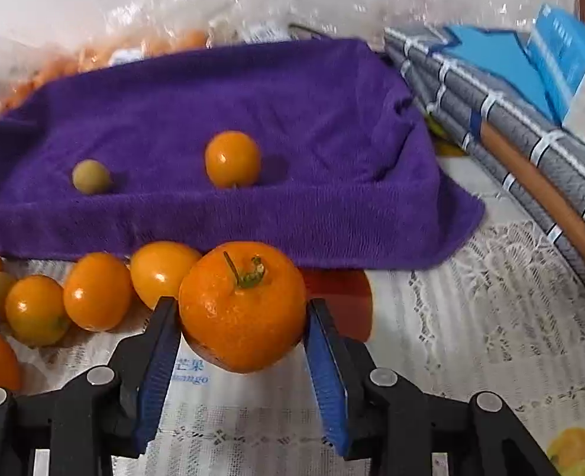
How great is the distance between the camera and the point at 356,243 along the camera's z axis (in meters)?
0.157

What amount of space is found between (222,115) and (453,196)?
6.94 inches

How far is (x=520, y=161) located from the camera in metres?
0.171

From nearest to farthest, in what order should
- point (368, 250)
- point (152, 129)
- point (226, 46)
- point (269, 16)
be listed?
point (368, 250), point (152, 129), point (226, 46), point (269, 16)

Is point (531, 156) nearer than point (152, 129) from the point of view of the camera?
Yes

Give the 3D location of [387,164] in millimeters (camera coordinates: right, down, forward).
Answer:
(54, -40, 197)

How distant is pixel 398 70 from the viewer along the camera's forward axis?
10.18 inches

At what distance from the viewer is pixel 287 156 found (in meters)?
0.221

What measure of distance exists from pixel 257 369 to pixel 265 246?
4.0 centimetres

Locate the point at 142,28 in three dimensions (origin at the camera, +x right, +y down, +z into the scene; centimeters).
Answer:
(-17.4, -25.2, 35.6)

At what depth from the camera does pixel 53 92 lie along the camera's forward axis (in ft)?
0.962

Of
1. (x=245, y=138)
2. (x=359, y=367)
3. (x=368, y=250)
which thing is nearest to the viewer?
(x=359, y=367)

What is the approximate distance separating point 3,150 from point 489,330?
14.49 inches

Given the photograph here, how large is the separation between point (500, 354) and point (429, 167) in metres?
0.090

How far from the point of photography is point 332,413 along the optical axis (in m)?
0.079

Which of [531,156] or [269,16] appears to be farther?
[269,16]

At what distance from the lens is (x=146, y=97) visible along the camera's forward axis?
0.984 feet

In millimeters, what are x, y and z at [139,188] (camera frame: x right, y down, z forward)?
(-95, -30, 211)

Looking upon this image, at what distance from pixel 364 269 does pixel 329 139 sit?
10.1 centimetres

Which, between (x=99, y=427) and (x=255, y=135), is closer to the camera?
(x=99, y=427)

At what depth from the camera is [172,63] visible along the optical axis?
29.5 cm

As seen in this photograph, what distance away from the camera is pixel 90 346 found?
0.474 ft

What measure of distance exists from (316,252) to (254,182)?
0.068 metres
